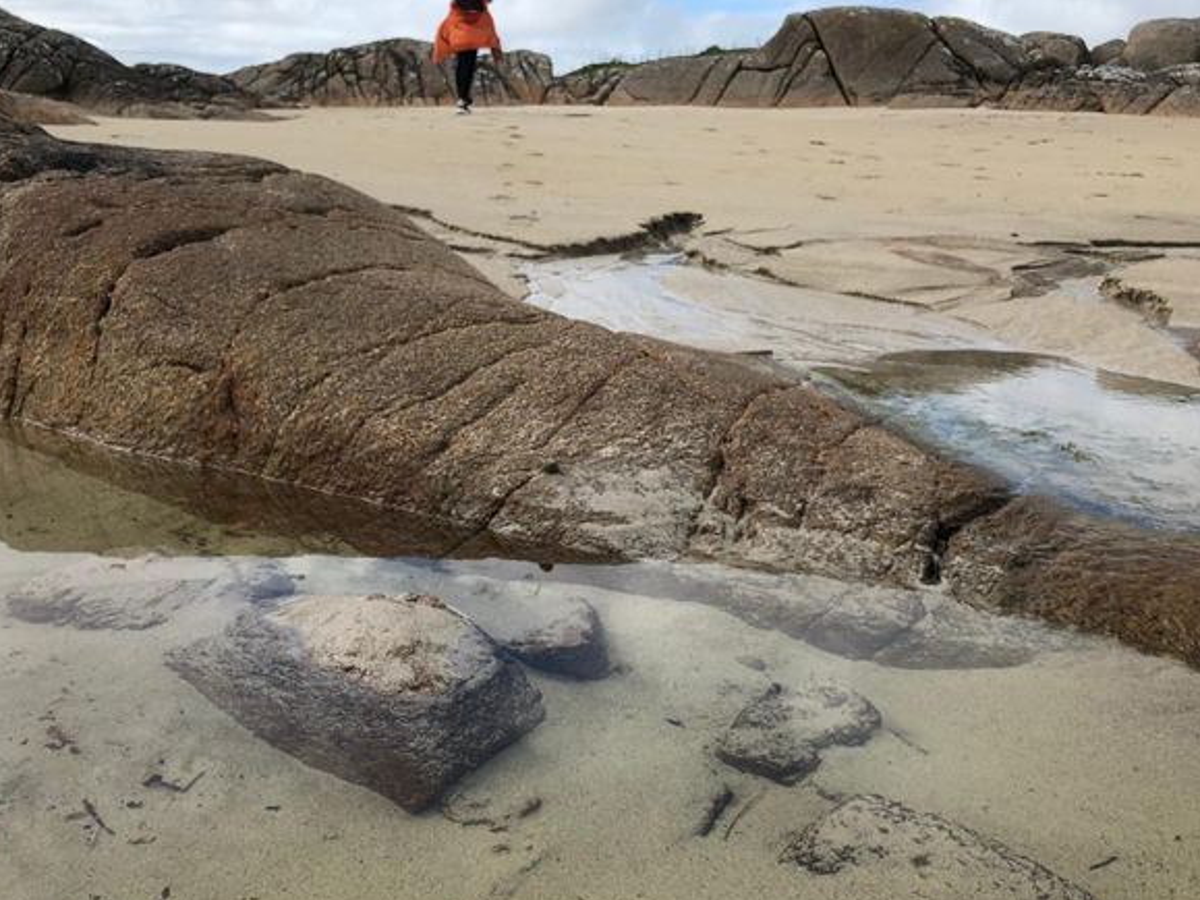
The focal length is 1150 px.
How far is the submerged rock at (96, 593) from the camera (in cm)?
203.5
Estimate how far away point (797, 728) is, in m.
1.618
